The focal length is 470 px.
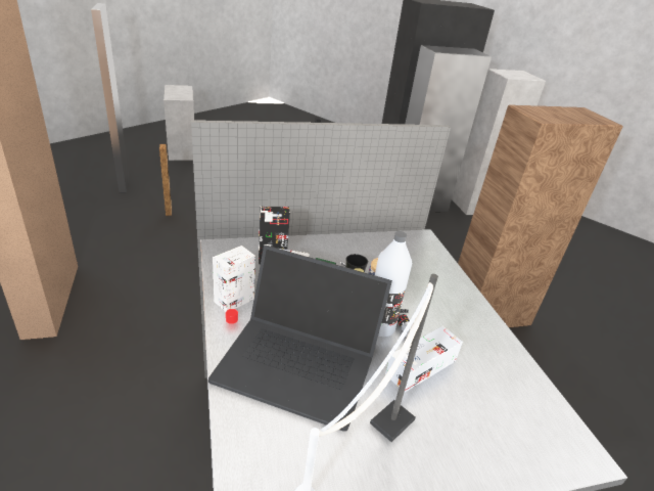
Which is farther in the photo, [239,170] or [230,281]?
[239,170]

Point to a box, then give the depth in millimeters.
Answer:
(273, 228), 1463 millimeters

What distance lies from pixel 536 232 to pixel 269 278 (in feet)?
4.951

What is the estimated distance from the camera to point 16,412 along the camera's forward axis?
1849 mm

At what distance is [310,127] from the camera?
61.17 inches

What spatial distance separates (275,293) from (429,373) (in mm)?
452

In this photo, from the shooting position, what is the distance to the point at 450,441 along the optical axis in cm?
105.4

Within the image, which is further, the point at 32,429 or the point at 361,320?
the point at 32,429

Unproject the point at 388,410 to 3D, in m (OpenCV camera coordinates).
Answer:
(0.143, 0.382, 1.088)

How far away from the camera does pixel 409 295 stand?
1481 millimetres

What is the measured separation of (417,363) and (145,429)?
4.102 feet

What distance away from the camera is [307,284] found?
1.235 meters

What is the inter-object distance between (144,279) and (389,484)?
2024mm

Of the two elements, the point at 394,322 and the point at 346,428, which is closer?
the point at 346,428

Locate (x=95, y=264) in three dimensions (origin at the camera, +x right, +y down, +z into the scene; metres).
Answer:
(-1.315, 0.107, 2.669)

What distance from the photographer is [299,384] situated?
1.128m

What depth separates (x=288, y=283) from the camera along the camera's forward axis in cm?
124.9

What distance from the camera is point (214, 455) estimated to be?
96.7 cm

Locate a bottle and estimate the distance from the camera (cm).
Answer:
(398,273), 119.1 cm
